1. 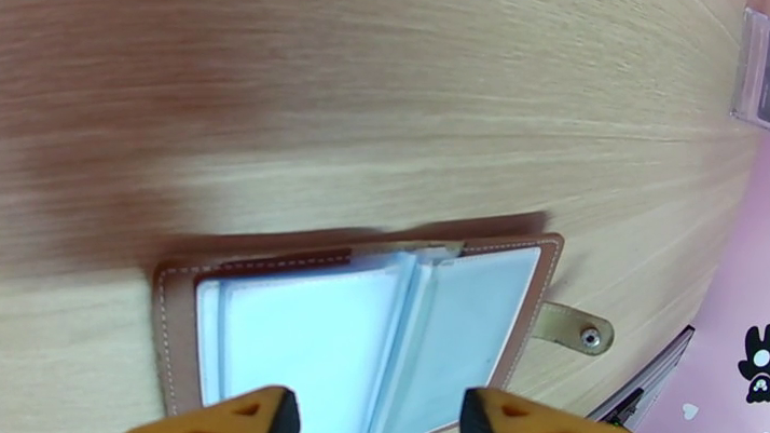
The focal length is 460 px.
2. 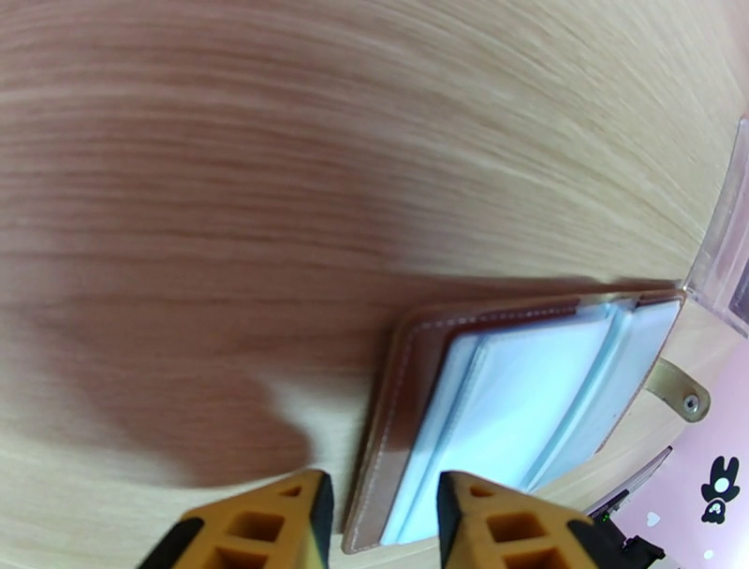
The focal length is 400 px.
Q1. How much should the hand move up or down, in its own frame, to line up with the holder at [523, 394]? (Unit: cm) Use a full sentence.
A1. Aligning the fingers with the holder at [523, 394], as seen in the wrist camera, takes a vertical move of 1.1 cm up.

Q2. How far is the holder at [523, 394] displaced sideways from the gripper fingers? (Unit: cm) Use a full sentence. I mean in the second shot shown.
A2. The TCP must translate sideways to align with the holder at [523, 394], by 3.9 cm to the right.

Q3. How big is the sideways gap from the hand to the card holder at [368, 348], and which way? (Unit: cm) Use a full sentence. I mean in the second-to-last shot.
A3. The horizontal offset in the image from the tool tip to the card holder at [368, 348] is 0.4 cm to the left.

